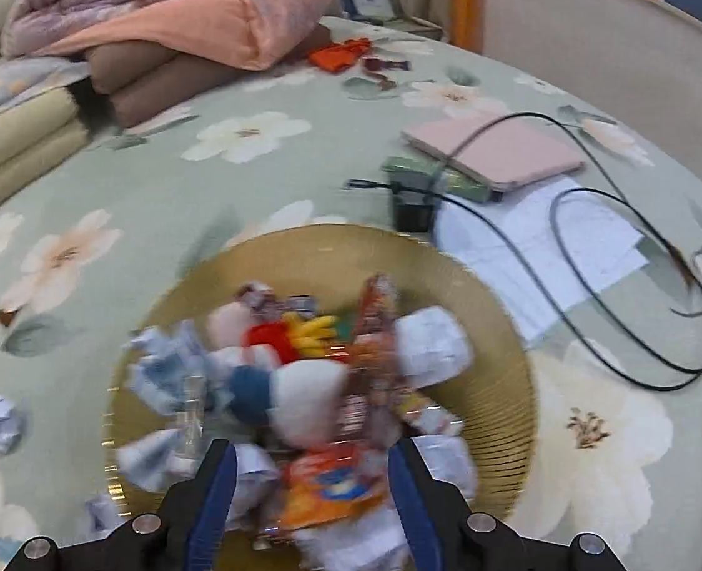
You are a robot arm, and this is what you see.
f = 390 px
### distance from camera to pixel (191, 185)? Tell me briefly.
Somewhere near 0.490 meters.

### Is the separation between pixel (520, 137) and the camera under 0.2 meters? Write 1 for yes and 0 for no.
0

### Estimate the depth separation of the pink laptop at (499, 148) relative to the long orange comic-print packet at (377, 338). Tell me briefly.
Close to 0.254 meters.

